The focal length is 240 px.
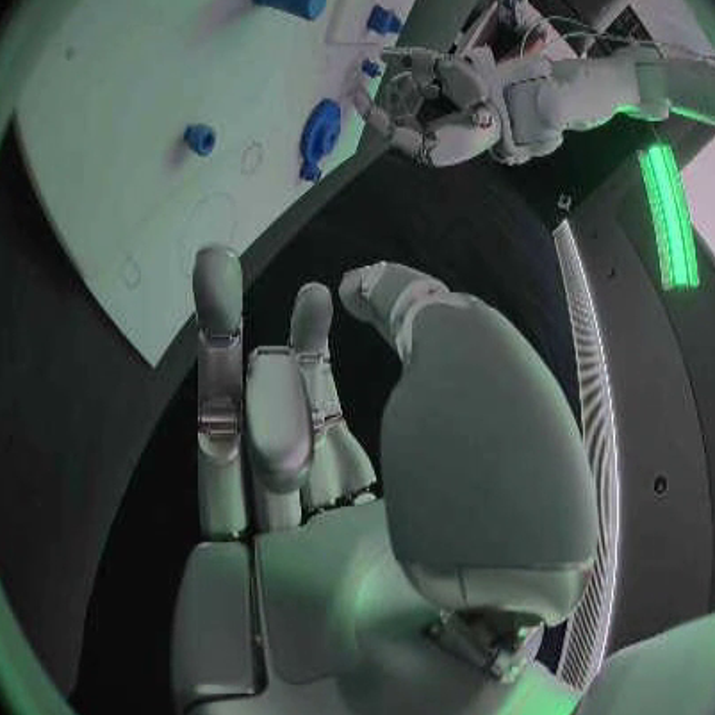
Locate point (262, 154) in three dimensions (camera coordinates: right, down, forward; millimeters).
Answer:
(-86, -144, 176)

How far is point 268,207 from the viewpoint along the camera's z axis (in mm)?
236

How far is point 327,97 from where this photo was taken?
0.647 feet

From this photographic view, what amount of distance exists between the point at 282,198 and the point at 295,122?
0.260ft

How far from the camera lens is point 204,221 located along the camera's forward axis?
158mm

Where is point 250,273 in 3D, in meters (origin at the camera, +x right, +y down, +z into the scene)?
(-0.147, -0.092, 0.304)

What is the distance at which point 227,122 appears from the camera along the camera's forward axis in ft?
0.40

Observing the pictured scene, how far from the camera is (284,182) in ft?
0.77

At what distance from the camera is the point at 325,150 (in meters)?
0.23

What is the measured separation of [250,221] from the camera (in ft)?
0.73

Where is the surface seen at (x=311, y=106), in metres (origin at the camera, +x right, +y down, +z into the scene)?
(-0.050, -0.199, 0.186)

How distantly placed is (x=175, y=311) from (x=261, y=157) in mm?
131

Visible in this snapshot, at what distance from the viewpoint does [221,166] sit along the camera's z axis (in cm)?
14.2

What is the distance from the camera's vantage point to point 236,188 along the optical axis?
0.17 m
